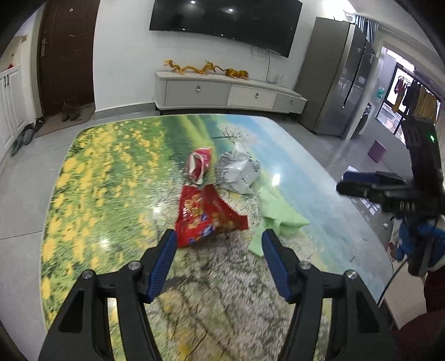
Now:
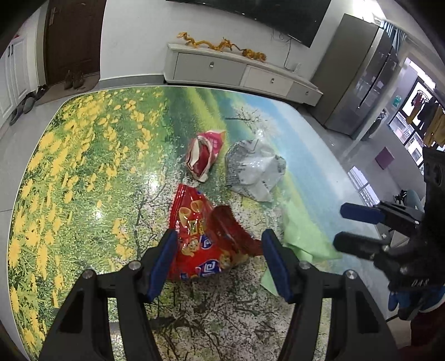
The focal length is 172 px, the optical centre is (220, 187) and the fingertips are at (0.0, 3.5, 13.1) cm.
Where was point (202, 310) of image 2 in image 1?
[206, 269]
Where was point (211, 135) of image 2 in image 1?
[202, 151]
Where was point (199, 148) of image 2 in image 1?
[194, 161]
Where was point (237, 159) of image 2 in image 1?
[223, 165]
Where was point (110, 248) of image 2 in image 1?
[137, 232]
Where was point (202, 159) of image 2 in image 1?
[197, 168]
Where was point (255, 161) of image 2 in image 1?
[235, 165]
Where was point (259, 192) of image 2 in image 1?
[241, 187]
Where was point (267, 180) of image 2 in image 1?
[245, 177]
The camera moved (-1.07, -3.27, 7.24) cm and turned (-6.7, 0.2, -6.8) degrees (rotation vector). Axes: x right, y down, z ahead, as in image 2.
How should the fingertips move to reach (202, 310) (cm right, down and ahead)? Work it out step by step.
Match in image 1: (206, 269)
Lens distortion: too large to triangulate
Depth ≈ 11.3 cm
Right of the camera ≈ -1.4 cm
Down from the camera ≈ 10.1 cm
From the fingertips = (right, down, depth) − fingertips = (-1.4, 10.1, 11.3) − (0.0, 3.5, 13.1) = (-1.4, 6.6, -1.8) cm
Between the fingers? no
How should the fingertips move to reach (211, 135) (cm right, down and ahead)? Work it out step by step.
Match in image 1: (202, 151)
Lens distortion: small
Without the rotation = (202, 151) rotated by (6.7, -0.2, 6.8) degrees = (207, 127)
Disparity in y = 127 − 135 = -8 px, too small to triangulate
Depth ≈ 19.8 cm
Right of the camera ≈ -1.0 cm
Down from the camera ≈ -6.2 cm
From the fingertips = (right, down, depth) − fingertips = (-1.0, -6.2, 19.8) − (0.0, 3.5, 13.1) = (-1.0, -9.7, 6.7) cm
Between the fingers? no
